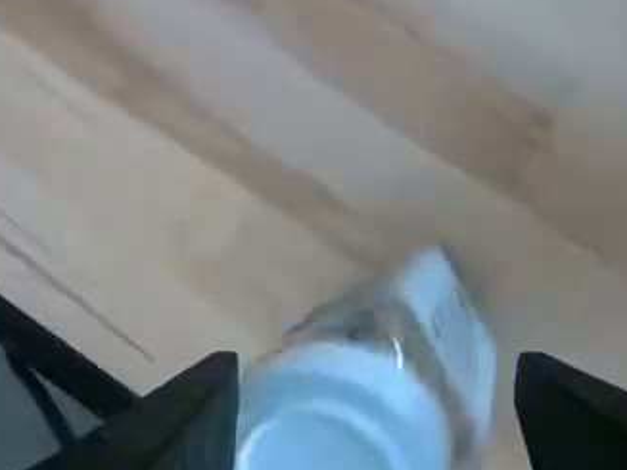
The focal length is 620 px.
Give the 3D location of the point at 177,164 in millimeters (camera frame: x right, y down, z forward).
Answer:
(-48, -25, 224)

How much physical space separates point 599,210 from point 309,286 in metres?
0.097

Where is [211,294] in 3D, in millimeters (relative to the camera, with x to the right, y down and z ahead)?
(-37, 22, 229)

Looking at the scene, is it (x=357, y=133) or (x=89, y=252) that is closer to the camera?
(x=357, y=133)

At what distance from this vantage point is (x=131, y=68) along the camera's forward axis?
223 millimetres

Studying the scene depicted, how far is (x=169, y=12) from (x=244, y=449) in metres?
0.160

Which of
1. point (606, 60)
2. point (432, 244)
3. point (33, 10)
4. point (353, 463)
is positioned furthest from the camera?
point (33, 10)

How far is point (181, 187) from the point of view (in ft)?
0.738

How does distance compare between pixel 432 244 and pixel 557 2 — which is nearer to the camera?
pixel 557 2

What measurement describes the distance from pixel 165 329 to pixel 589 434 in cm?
18.4

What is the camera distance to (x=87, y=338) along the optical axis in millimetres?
249

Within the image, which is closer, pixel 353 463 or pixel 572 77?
pixel 353 463

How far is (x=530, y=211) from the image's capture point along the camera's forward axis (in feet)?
0.632

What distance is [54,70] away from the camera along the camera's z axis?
232mm

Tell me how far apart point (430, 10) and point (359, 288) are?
0.091 metres

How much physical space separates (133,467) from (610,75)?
0.561 ft

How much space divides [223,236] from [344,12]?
0.086m

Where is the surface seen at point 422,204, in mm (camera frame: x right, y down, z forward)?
(35, -10, 201)

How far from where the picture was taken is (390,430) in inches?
3.94

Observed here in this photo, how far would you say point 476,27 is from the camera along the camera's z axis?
18.8 cm

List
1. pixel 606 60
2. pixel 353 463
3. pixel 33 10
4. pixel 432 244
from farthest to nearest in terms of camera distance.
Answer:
pixel 33 10 > pixel 432 244 > pixel 606 60 > pixel 353 463

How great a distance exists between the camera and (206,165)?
0.221 meters

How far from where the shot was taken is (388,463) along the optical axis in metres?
0.100
